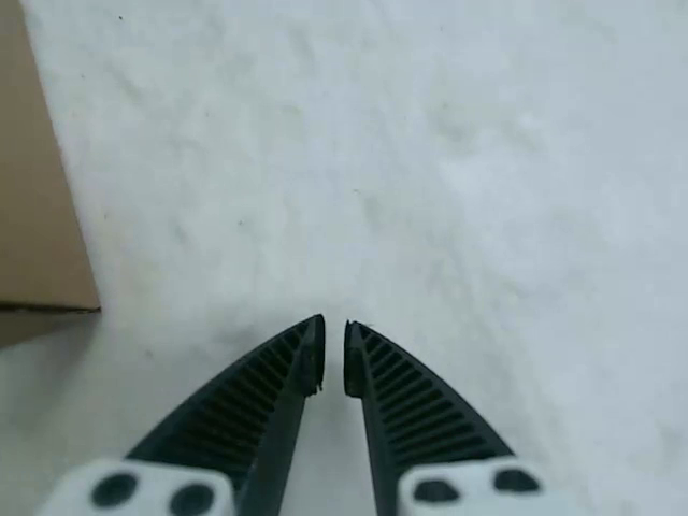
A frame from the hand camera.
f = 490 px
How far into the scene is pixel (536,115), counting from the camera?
0.188 metres.

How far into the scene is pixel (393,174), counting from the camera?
0.182 metres.

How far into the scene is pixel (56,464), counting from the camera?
0.162 metres.

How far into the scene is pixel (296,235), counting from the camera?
0.179 metres.

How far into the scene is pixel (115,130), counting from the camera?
0.180 metres.

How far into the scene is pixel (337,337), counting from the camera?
0.171 metres.

